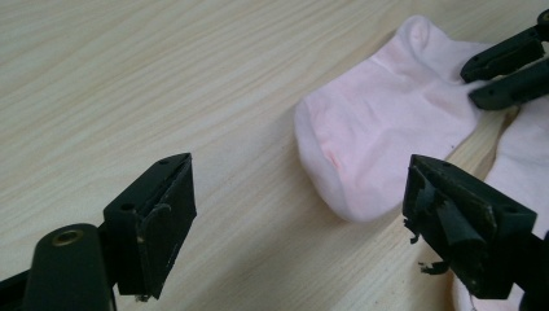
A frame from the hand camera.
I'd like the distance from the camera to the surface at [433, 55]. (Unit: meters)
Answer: 0.203 m
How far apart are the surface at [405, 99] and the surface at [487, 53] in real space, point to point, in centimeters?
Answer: 5.9 cm
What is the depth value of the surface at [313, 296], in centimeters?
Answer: 13.1 cm
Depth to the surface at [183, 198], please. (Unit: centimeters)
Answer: 8.5 cm
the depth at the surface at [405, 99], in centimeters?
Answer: 18.3 cm
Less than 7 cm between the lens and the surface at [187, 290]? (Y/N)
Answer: N
